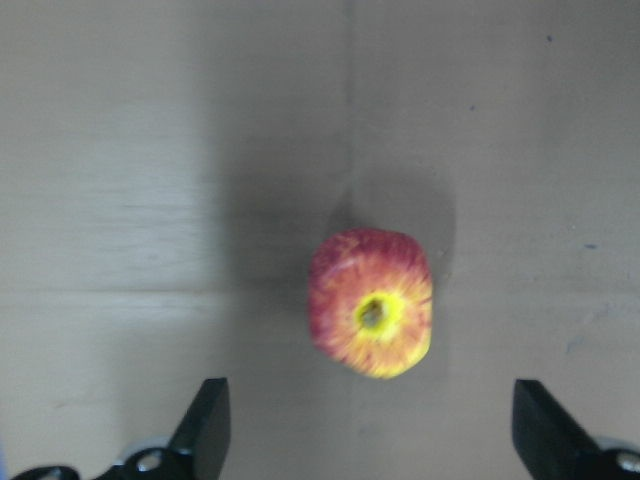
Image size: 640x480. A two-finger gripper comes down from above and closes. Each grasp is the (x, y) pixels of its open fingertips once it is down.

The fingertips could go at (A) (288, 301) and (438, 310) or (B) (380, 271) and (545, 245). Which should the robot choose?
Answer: A

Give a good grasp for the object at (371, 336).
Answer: [[287, 302], [446, 269]]

